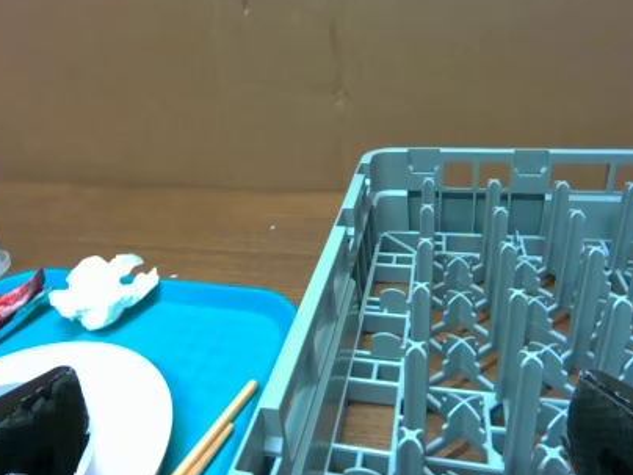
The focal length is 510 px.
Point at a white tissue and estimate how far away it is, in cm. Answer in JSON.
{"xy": [97, 298], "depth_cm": 40.7}
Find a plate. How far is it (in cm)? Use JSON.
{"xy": [126, 389], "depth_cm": 32.7}
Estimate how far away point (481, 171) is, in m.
0.468
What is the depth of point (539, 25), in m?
0.513
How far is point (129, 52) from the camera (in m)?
0.636
